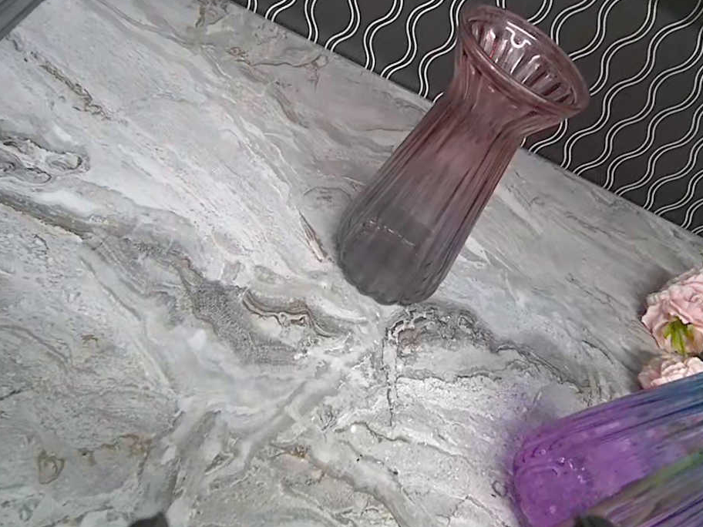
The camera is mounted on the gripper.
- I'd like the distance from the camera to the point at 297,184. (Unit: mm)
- Approx. 497 mm
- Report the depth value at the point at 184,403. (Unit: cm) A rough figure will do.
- Approx. 34 cm
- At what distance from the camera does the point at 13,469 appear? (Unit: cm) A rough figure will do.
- Approx. 28 cm
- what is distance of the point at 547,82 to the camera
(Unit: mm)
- Approx. 349 mm
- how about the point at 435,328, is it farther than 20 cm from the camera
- Yes
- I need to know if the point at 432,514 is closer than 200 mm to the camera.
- No
